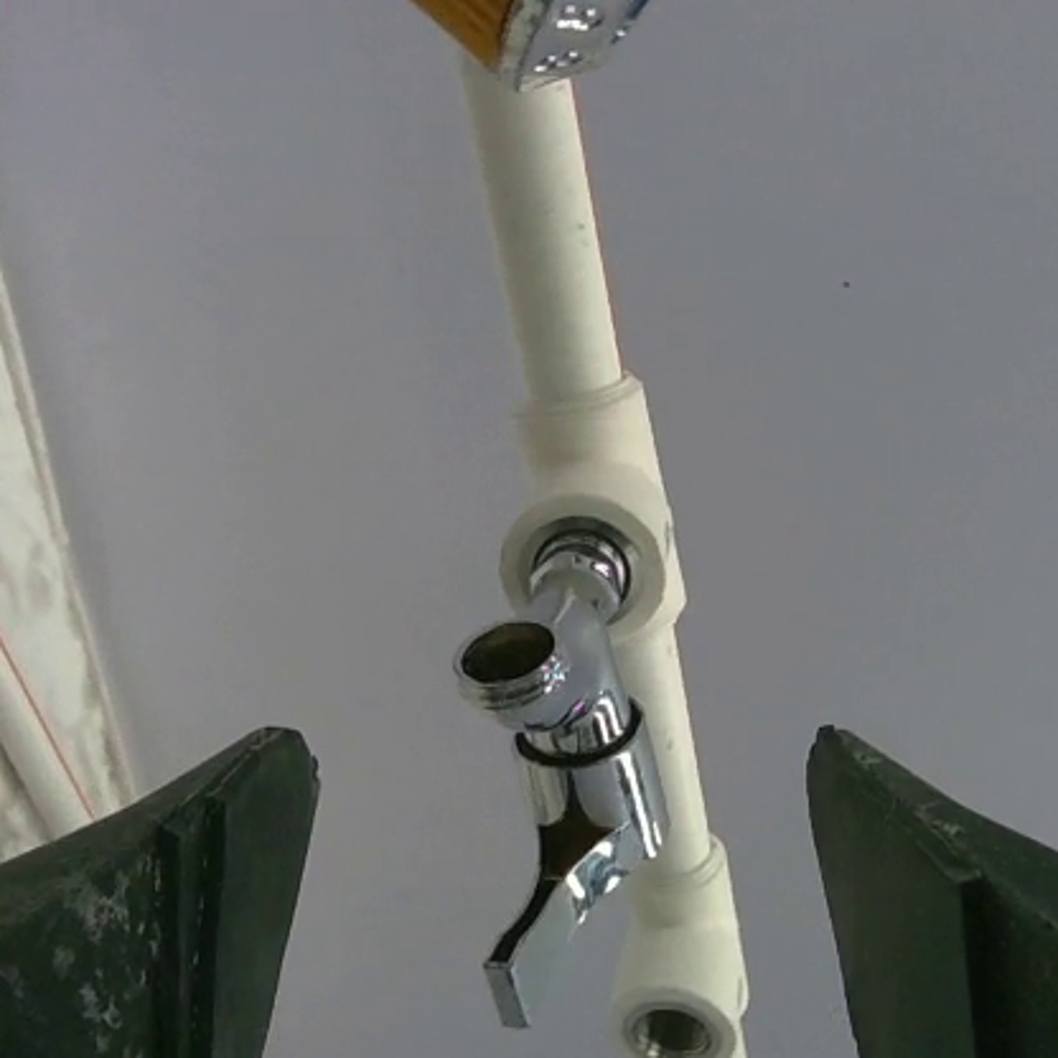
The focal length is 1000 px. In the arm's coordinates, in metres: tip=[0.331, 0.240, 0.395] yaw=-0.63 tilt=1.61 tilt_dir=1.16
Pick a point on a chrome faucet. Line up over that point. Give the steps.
Chrome faucet: at (537, 672)
Where the gripper would land: left of the image
Offset right in the image ≈ -0.002 m
Offset up in the image ≈ 0.015 m
Image right, in the arm's axes = (cos(yaw), sin(yaw)) = (cos(-0.63), sin(-0.63)) = (0.808, -0.589)
Image up, in the arm's axes = (-sin(yaw), cos(yaw)) = (0.589, 0.808)
Move = offset right × image right + offset up × image up = -0.002 × (0.808, -0.589) + 0.015 × (0.589, 0.808) = (0.007, 0.013) m
Target = tip + move = (0.331, 0.240) + (0.007, 0.013) = (0.338, 0.253) m
Length of the move = √(0.007² + 0.013²) = 0.015 m
Lined up to begin with (within 0.02 m)? 0.015 < 0.02, so yes
